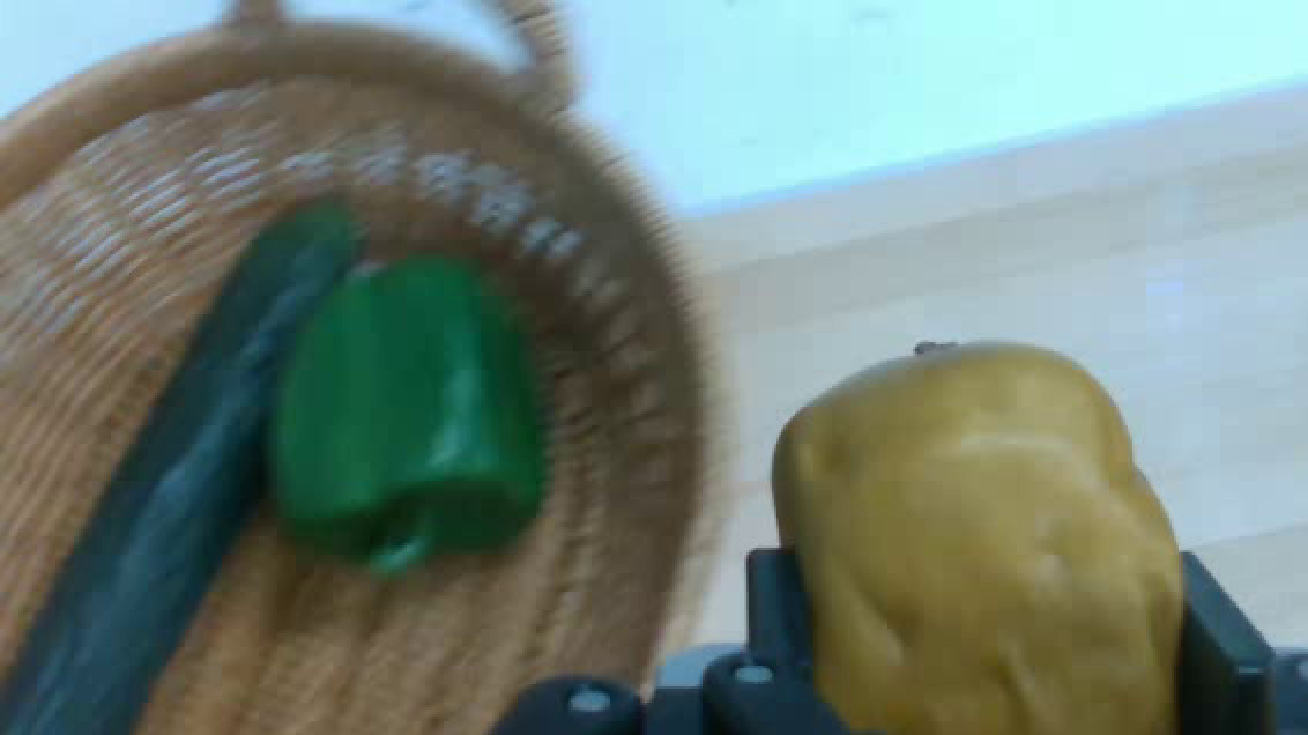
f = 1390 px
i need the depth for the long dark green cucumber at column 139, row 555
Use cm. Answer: Around 36.8 centimetres
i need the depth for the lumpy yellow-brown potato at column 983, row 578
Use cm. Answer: Around 15.5 centimetres
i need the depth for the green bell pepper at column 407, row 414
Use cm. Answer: Around 37.2 centimetres
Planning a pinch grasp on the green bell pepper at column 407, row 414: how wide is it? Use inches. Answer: Around 2.9 inches
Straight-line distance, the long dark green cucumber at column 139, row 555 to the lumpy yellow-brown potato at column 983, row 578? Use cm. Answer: Around 28.3 centimetres
